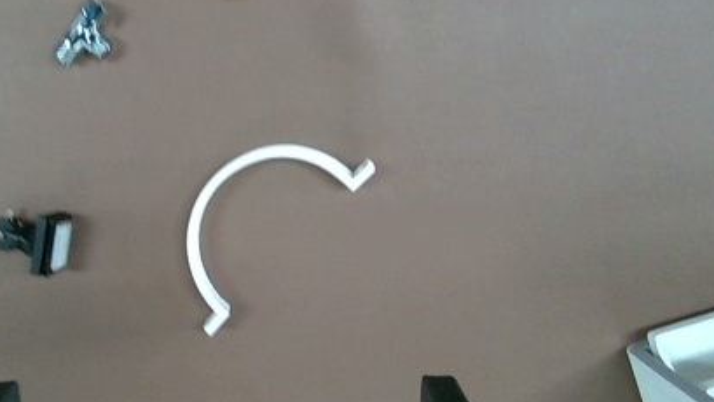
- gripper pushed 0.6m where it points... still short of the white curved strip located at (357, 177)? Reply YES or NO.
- NO
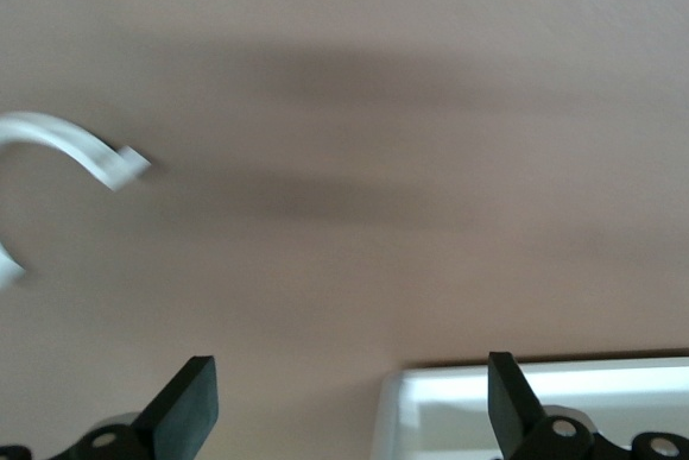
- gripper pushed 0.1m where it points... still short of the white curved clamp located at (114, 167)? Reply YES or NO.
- YES
